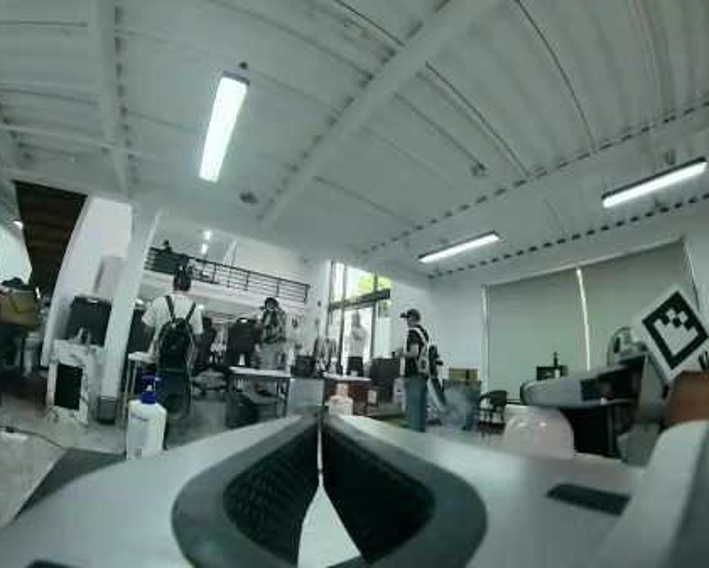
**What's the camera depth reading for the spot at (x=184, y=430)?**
2.46 m.

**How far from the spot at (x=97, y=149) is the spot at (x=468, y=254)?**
6.07 m.

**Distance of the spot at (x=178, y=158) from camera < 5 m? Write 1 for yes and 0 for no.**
1

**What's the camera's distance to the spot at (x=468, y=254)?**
4.75 m.

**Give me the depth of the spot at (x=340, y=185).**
3.03 m.

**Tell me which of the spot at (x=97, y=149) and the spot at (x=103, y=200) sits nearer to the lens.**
The spot at (x=97, y=149).

